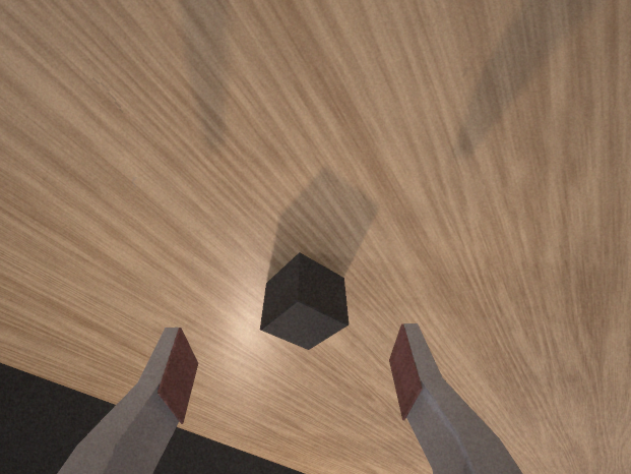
Q1. Give me the depth of the cube near (x=304, y=303).
A1. 0.113 m.

Q2. How far apart, point to point, are the surface at (x=21, y=340) and the cube near (x=304, y=303)?
A2. 0.185 m.

Q3. Is the surface at (x=495, y=270) nearer the camera than the surface at (x=116, y=102), or is it the reverse?
A3. The surface at (x=116, y=102).

Q4. When you look at this picture and think about how far things are from the camera, which would you say is nearer, the surface at (x=603, y=416) or the surface at (x=457, y=322)?
A4. The surface at (x=457, y=322).

Q5. Can you tell me whether the surface at (x=21, y=340) or the surface at (x=64, y=93) is closer to the camera?
A5. The surface at (x=64, y=93).

